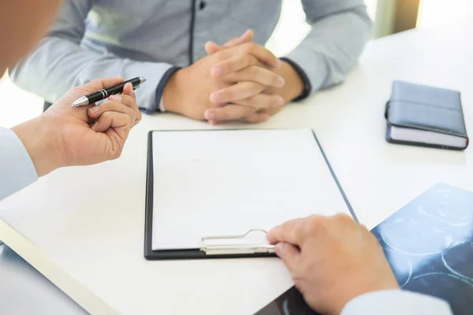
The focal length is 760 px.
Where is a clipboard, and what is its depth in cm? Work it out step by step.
Pixel: (212, 241)
Endpoints: (144, 227), (352, 211)
Span in pixels = sqrt((352 - 144)^2 + (227 - 211)^2) = 209 px
True span ≈ 23.5 cm
Distance from the camera = focal length * true span / span in pixels = 760 * 23.5 / 209 = 85.5 cm
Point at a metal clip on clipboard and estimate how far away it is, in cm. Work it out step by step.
Pixel: (234, 246)
Endpoints: (200, 247), (273, 246)
Span in pixels = sqrt((273 - 200)^2 + (247 - 246)^2) = 73 px
True span ≈ 8.3 cm
Distance from the camera = focal length * true span / span in pixels = 760 * 8.3 / 73 = 86.4 cm
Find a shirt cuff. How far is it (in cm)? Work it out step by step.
Pixel: (162, 90)
Endpoints: (151, 113), (173, 66)
Span in pixels = sqrt((173 - 151)^2 + (113 - 66)^2) = 52 px
True span ≈ 7.6 cm
Distance from the camera = focal length * true span / span in pixels = 760 * 7.6 / 52 = 111.1 cm
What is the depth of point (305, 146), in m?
1.043
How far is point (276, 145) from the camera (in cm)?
104.7
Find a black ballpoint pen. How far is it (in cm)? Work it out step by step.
Pixel: (107, 92)
Endpoints: (72, 105), (145, 79)
Span in pixels = sqrt((145 - 72)^2 + (105 - 79)^2) = 77 px
True span ≈ 10.0 cm
Distance from the camera = focal length * true span / span in pixels = 760 * 10.0 / 77 = 98.7 cm
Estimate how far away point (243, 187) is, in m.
0.948
